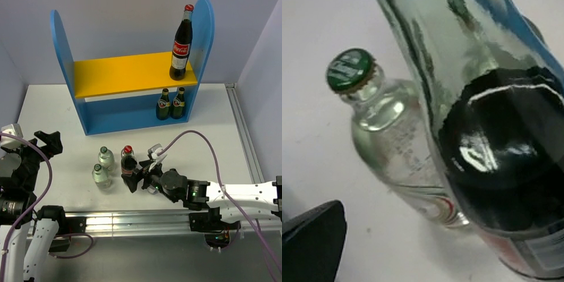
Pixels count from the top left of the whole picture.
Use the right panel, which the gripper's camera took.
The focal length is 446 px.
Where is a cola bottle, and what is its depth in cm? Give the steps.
Location: (522, 184)
Edges: (423, 113), (550, 52)
Size in the image = sqrt((550 - 423)^2 + (113 - 52)^2) = 141 px
Physical size: about 4.5 cm
Depth = focal length * physical size / size in the image = 446 * 4.5 / 141 = 14.2 cm
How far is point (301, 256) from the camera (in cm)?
11.5
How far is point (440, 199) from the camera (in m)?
0.287
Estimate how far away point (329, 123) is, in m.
0.457
